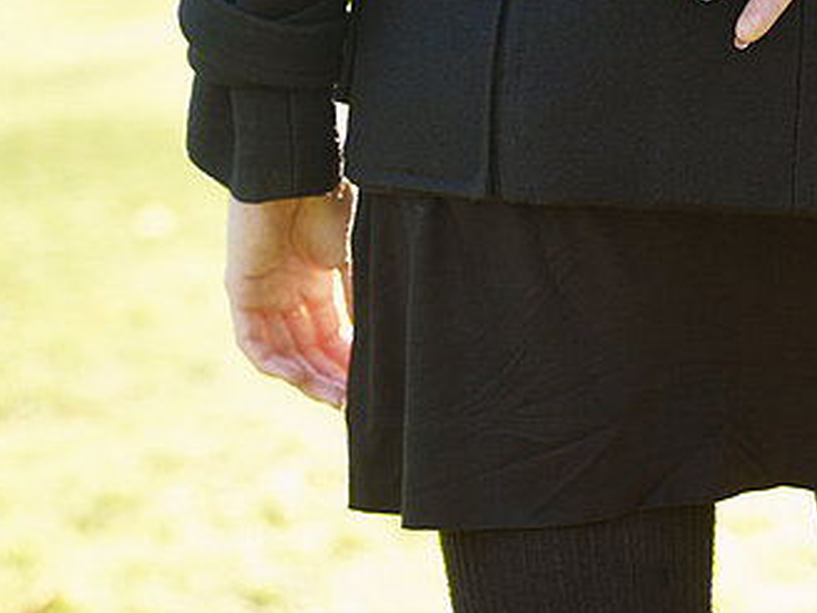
Prompt: Tell me how far it is between the coat pocket at (429, 38) and the folded cuff at (260, 36). Round it.
Response: 0.1 m.

Prompt: Give the depth of the coat pocket at (429, 38) relative to the camera.
A: 1.4 m
B: 0.9 m
Response: A

Prompt: Is distance camera to the folded cuff at (260, 36) smaller than 0.8 m?
A: Yes
B: No
Response: B

Prompt: please estimate depth for the spot at (270, 165)
A: 1.5 m
B: 3.2 m
C: 6.9 m
D: 0.7 m
Response: A

Prompt: Looking at this photo, what's the depth of the spot at (384, 125)?
A: 2.9 m
B: 1.4 m
Response: B

Prompt: How far off is the spot at (623, 11) from whoever took this picture?
A: 4.5 m
B: 2.4 m
C: 0.7 m
D: 1.3 m
Response: D

Prompt: Now find how far the spot at (270, 165) is from the spot at (514, 307).
A: 0.9 m
B: 0.2 m
C: 0.4 m
Response: B

Prompt: Checking: how far is the spot at (514, 307) from my camera right now?
A: 1.4 m
B: 2.0 m
Response: A

